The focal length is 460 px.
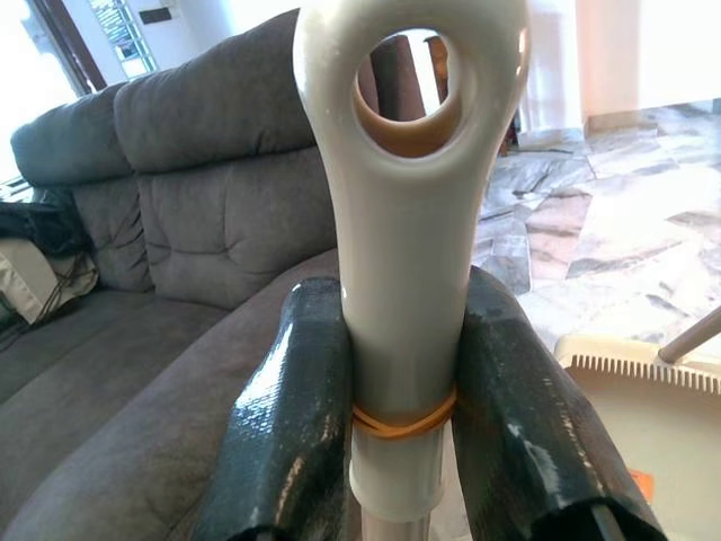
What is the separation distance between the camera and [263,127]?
83.2 centimetres

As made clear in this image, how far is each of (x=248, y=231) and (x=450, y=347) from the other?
0.861 meters

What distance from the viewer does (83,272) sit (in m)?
1.306

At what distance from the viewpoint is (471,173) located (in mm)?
61

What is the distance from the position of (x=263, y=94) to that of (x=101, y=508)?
0.657 meters

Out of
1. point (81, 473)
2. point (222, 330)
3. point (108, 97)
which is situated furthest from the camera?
point (108, 97)

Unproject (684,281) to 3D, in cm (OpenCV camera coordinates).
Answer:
(91.2, 3.3, 129.4)

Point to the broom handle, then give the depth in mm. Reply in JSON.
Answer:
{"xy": [408, 192], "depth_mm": 60}

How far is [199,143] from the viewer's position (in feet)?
3.040

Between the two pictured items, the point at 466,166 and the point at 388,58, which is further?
the point at 388,58

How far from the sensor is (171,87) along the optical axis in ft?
3.033

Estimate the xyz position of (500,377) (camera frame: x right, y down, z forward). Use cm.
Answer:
(1.9, 1.5, 6.4)

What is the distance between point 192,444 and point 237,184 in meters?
0.527

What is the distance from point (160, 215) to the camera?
3.682 feet

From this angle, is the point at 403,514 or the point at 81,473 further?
the point at 81,473

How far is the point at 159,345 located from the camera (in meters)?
0.917

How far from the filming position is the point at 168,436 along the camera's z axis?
1.822 ft

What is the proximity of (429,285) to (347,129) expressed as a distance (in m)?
0.025
